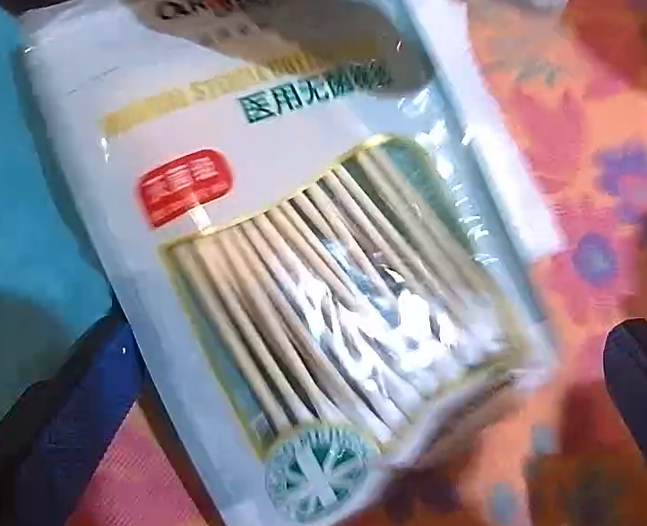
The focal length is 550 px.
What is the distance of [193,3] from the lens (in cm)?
11.5

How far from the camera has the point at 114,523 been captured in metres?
0.11

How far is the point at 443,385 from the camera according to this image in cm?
10.8

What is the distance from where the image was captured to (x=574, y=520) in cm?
12.7

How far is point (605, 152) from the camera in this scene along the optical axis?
0.579 feet

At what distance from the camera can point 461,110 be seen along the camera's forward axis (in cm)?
13.4

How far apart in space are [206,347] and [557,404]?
9.6 cm

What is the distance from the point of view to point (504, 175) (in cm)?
13.8

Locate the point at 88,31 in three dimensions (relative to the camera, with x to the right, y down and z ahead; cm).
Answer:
(-5.4, -4.9, 10.7)

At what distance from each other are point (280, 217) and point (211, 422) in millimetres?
42

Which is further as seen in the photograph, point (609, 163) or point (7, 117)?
point (609, 163)

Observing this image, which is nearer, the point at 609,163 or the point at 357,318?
the point at 357,318

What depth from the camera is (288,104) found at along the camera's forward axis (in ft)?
0.37

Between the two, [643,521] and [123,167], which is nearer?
[123,167]

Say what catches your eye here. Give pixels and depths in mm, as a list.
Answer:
- cotton swab bag (306,228): 107 mm

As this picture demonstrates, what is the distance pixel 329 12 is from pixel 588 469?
5.51 inches

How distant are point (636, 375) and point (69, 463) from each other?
0.10 metres

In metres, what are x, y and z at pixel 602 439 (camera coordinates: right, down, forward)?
(0.077, 0.053, 0.137)
